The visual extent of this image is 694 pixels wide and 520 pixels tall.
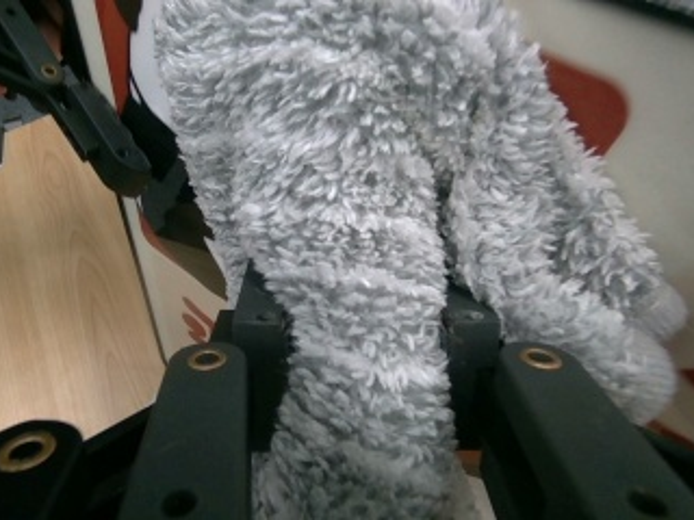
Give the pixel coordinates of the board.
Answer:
[610, 163]

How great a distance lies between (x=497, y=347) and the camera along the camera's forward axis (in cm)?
7.8

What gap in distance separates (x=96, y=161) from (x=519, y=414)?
0.16 metres

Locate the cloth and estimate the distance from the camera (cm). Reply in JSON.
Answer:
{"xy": [358, 196], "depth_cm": 7.7}

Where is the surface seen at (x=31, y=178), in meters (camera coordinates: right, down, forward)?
(-0.292, -0.075, 0.410)

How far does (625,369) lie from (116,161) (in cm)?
15.8

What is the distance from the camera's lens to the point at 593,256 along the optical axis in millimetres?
83

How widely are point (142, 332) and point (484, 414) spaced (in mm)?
325

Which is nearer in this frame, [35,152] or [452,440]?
[452,440]

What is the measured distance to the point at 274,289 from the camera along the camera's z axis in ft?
0.26

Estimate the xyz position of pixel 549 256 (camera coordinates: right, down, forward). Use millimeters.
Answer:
(35, -1, 85)

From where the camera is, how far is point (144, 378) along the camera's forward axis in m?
0.33

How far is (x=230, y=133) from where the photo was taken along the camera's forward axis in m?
0.08

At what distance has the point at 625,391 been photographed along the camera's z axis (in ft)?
0.29

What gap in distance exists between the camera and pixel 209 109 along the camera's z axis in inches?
3.17

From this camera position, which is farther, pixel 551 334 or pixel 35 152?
pixel 35 152

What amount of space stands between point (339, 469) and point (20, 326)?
14.91 inches

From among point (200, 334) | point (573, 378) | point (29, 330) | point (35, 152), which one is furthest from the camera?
point (35, 152)

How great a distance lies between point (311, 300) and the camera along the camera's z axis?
0.08 m
